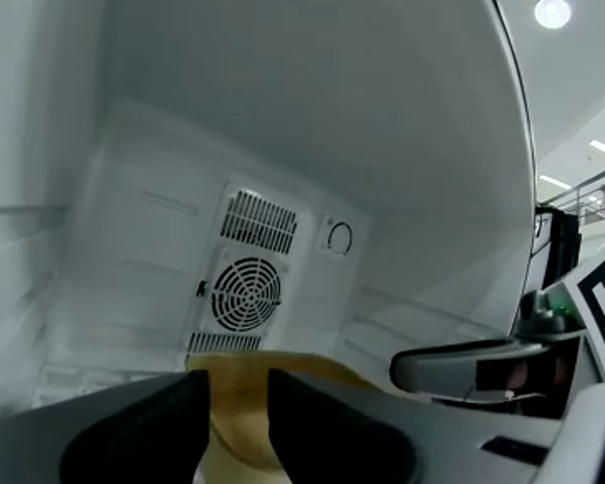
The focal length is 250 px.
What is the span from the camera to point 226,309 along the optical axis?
23.6cm

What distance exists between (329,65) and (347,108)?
36 millimetres

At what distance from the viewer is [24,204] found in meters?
0.050

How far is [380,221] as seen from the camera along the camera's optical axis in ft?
1.194

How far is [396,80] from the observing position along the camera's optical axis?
106 millimetres

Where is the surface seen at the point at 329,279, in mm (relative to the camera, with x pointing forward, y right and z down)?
(340, 36, 50)

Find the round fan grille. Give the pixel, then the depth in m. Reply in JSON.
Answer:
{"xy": [244, 290], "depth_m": 0.243}

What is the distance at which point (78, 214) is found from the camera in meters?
0.139

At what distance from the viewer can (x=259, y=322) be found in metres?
0.267

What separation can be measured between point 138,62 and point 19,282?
13.0 cm

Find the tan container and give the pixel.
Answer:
(241, 464)

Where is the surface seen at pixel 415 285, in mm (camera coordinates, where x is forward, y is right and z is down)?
(313, 141, 53)

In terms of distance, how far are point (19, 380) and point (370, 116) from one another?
0.784 ft

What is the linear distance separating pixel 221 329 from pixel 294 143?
19.3cm

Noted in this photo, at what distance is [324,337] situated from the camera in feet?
1.163

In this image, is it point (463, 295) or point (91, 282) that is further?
point (463, 295)

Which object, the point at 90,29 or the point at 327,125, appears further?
the point at 327,125

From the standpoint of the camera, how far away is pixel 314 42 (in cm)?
9.2

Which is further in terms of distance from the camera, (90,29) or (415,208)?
(415,208)
